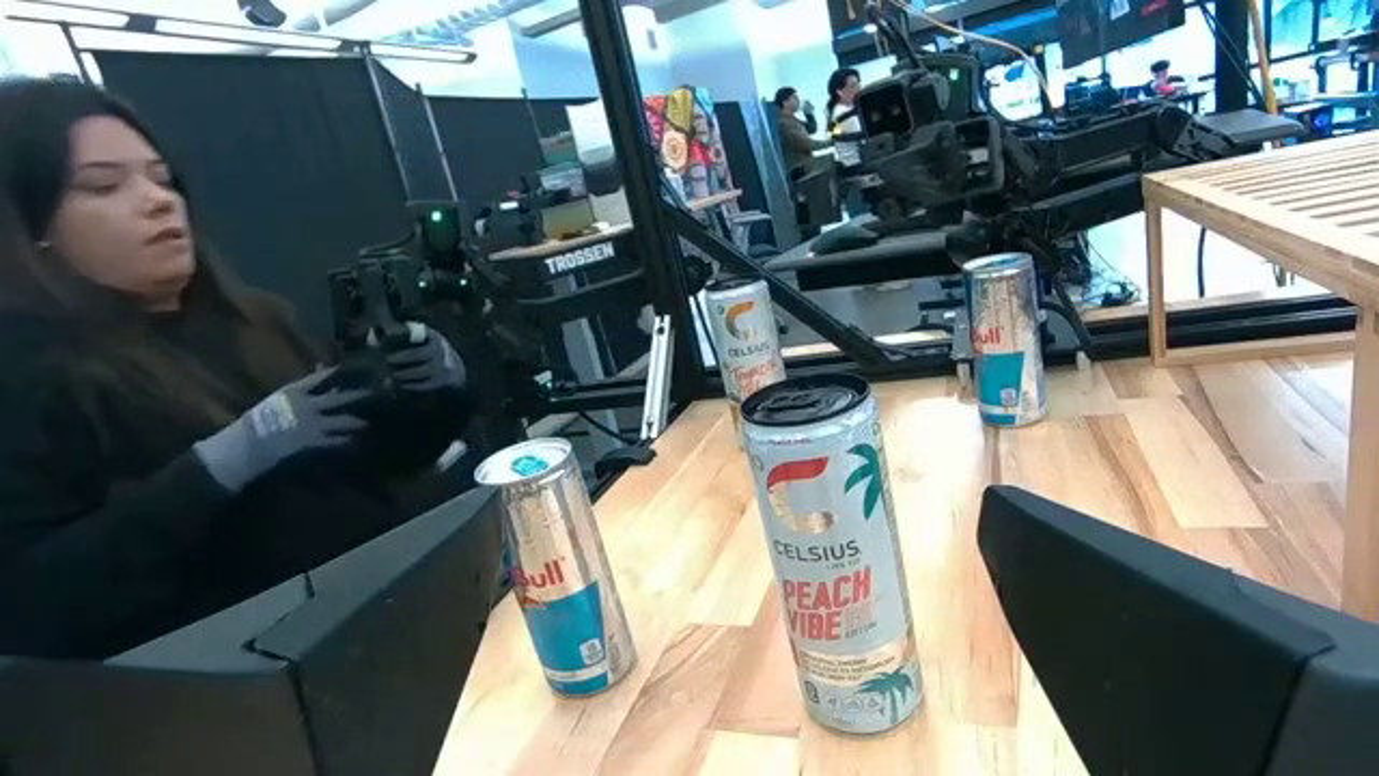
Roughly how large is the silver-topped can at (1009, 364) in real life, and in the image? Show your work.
Real size ≈ 13.8 cm
Edge pixels: (998, 256), (1016, 425)
Size in the image = √((1016 - 998)² + (425 - 256)²) = 170 px
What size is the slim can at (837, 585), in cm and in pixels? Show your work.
Real size ≈ 16.2 cm
Edge pixels: (802, 377), (863, 732)
Size in the image = √((863 - 802)² + (732 - 377)²) = 360 px
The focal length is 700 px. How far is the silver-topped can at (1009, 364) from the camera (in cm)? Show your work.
Depth = focal length × real size / size in the image = 700 × 13.8 / 170 = 56.8 cm
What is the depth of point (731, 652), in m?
0.391
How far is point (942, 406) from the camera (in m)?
0.649
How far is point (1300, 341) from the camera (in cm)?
59.0
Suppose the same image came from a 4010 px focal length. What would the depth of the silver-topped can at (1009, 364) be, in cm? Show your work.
Depth = focal length × real size / size in the image = 4010 × 13.8 / 170 = 325.5 cm
